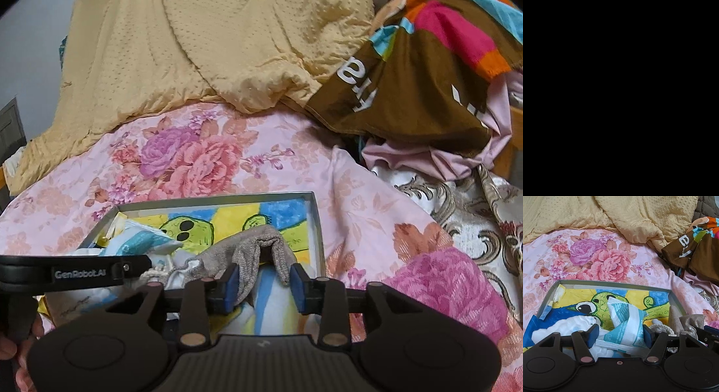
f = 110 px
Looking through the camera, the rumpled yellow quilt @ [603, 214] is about 0.414 meters away.
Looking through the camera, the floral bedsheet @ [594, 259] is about 0.362 meters away.
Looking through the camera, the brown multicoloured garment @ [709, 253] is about 0.306 meters away.
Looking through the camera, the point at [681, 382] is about 0.036 meters away.
